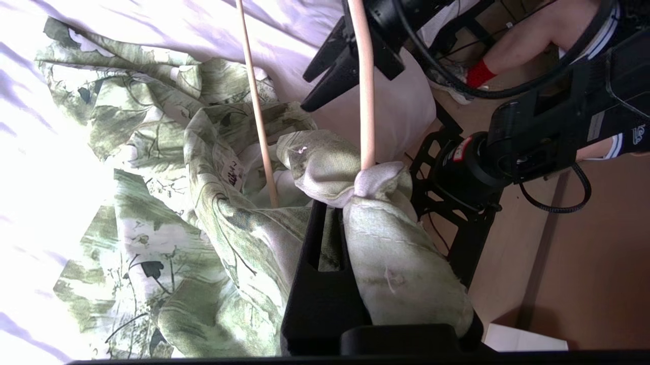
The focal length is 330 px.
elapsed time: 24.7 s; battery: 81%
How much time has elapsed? The elapsed time is 24.7 s.
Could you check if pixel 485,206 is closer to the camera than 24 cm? no
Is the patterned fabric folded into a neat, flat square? No, the fabric is crumpled and bunched up.
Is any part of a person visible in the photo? Yes, part of a person's leg can be seen at the upper right.
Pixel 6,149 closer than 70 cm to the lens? yes
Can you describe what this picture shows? A black gripper is at a piece of green and white patterned fabric on a white surface, with thin light-coloured rods, black robot hardware and part of a person's leg also in view.
